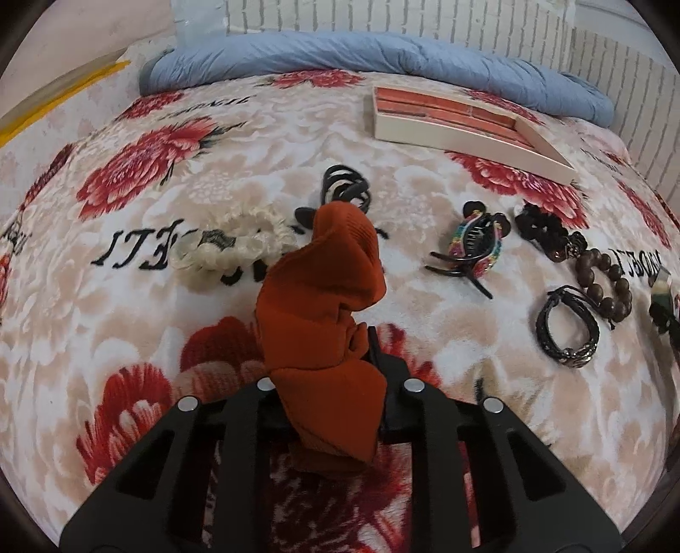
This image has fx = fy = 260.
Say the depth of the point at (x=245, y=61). 59.7 centimeters.
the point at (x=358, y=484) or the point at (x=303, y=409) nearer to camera The point at (x=303, y=409).
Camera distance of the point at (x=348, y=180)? 17.8 centimeters.
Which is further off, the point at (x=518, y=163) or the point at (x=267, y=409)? The point at (x=518, y=163).
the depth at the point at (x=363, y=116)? 35.0 centimeters.
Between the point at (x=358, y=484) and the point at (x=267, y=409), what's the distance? 6.3 centimeters.
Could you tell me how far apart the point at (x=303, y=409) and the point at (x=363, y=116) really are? 39.6 centimeters.
